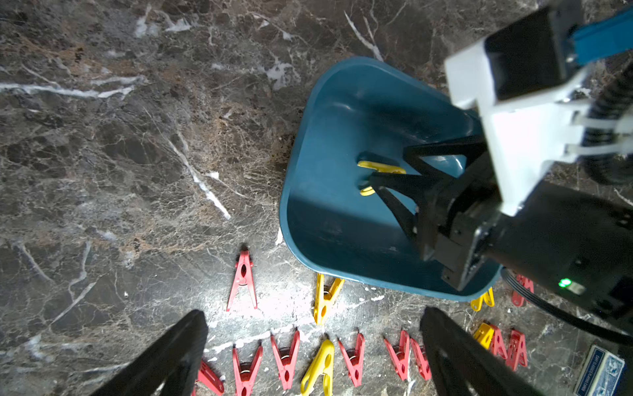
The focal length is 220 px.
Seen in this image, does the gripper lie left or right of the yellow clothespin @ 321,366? left
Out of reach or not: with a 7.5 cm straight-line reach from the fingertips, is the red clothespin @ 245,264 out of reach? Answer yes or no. yes
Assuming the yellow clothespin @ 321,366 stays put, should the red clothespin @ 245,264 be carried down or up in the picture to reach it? down
